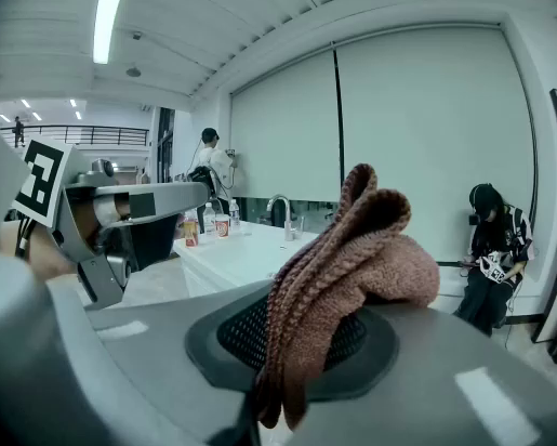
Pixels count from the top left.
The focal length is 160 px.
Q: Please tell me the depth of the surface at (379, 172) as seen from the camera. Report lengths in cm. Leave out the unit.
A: 112.9
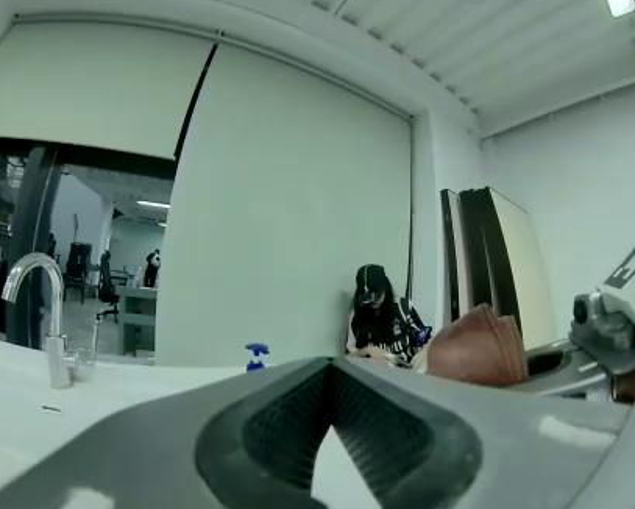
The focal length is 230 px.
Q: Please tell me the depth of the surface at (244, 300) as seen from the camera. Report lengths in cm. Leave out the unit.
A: 122.0
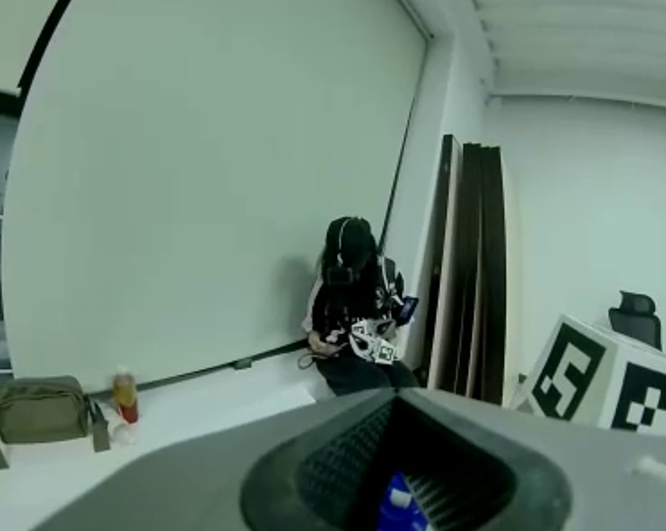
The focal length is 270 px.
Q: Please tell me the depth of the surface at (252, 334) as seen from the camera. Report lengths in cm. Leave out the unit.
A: 114.3
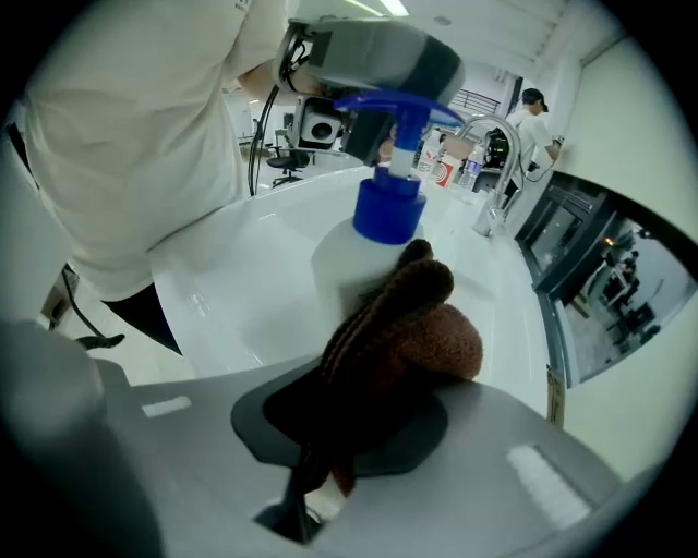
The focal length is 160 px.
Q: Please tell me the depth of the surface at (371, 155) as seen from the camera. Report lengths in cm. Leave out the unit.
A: 10.4
